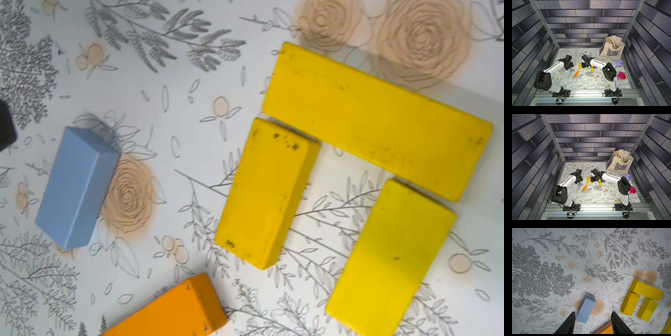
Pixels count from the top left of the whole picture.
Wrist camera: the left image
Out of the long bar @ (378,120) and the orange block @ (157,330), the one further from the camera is the orange block.
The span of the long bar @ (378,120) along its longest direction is 0.089 m.
